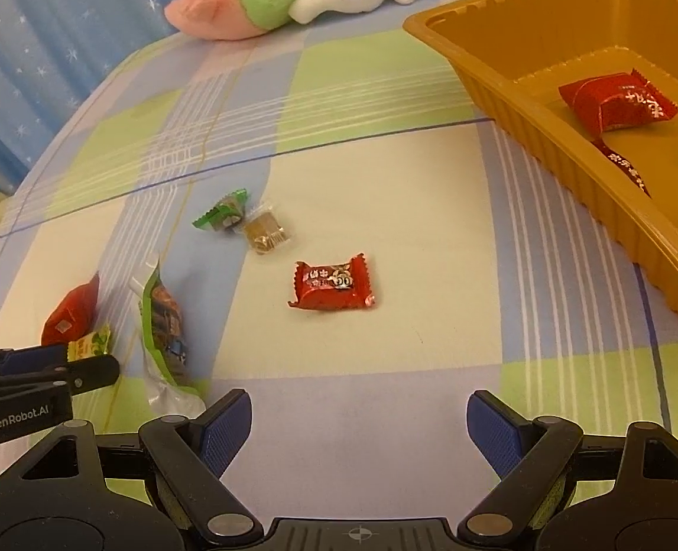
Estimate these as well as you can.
camera range to the surface at (159, 31)	694 millimeters.
the surface at (266, 72) to the surface at (91, 314) depth separation	140 millimeters.
the surface at (269, 104) or the surface at (645, 279) nearer camera	The surface at (645, 279).
the surface at (651, 451) depth	70 millimeters.
distance camera to the surface at (509, 64)	272 millimeters.
d(the surface at (269, 104), the surface at (159, 31))	530 millimeters.
